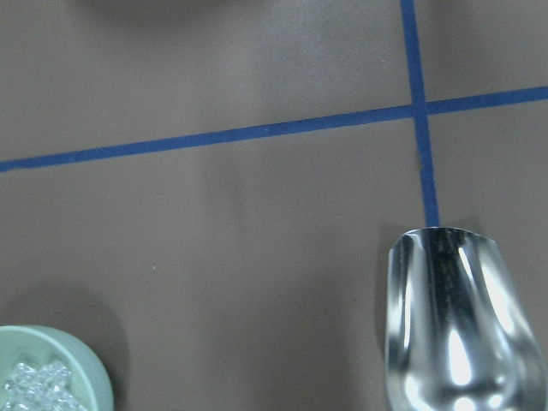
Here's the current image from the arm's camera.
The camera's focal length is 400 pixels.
1. Please identify which of the surface at x=85, y=90 and the scoop @ x=463, y=333 is nearest the camera.
the scoop @ x=463, y=333
2. Please identify which of the surface at x=435, y=249 and the surface at x=135, y=366 is nearest the camera.
the surface at x=435, y=249
3. Give me the direct distance from the scoop @ x=463, y=333 to the bowl @ x=98, y=377. Measure in cm.
~26.6 cm
4. Please report the distance between the lens and the bowl @ x=98, y=377. Measure in cm.
~30.1 cm
5. Depth to the surface at x=132, y=247, please. Measure in cm.
~33.1 cm
6. Does the surface at x=292, y=112 sit beyond the 50 cm mark from the camera?
no
7. Guess how far the surface at x=483, y=134 is from the lens. Measure in cm.
~29.2 cm
